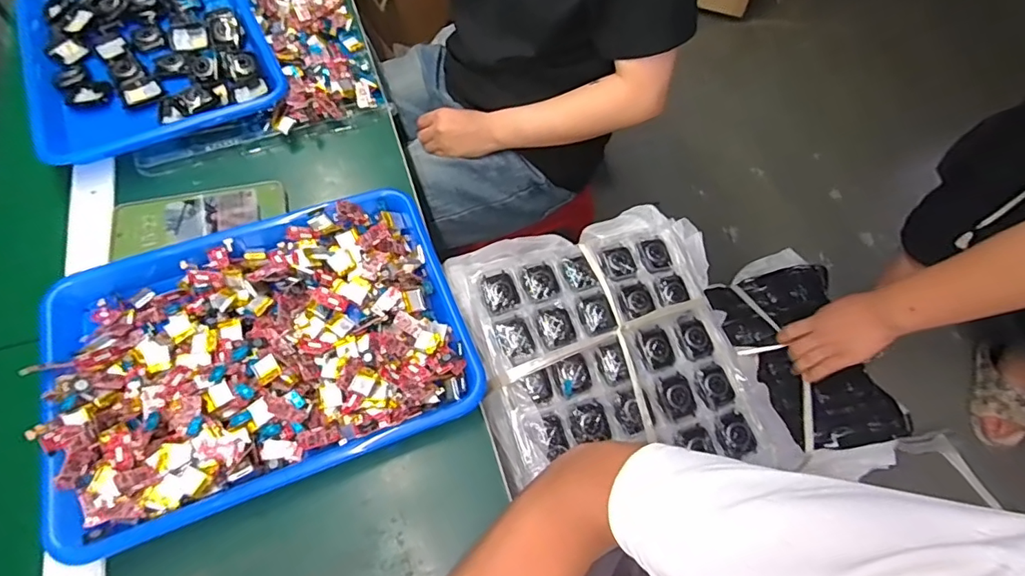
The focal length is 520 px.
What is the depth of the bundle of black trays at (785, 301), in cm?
78.3
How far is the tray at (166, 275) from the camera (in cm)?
44.8
